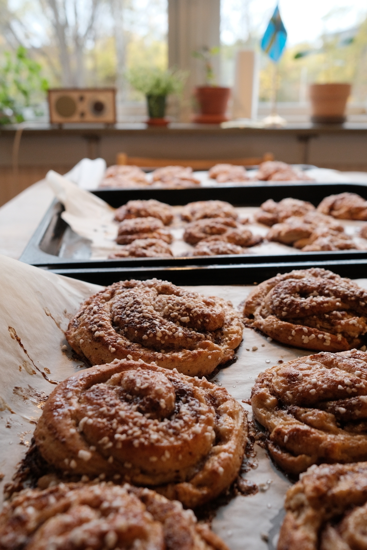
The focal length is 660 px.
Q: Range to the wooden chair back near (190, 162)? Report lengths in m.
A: 1.889 meters.
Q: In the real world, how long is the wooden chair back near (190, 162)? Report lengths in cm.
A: 45.0 centimeters.
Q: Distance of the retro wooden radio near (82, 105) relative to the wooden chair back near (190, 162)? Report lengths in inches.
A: 14.0 inches.
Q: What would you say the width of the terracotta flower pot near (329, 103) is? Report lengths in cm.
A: 12.8 centimeters.
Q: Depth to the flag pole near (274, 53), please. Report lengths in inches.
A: 73.0 inches.
